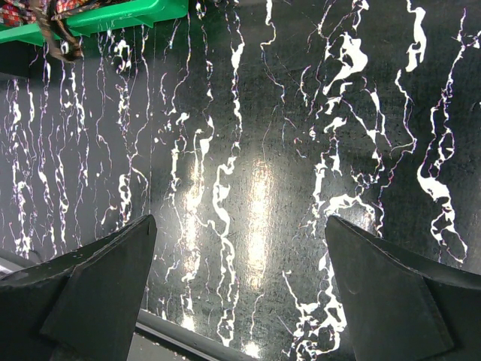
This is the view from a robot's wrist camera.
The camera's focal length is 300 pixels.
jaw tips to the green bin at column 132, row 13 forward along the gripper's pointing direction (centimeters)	27
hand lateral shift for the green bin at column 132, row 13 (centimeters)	left by 12
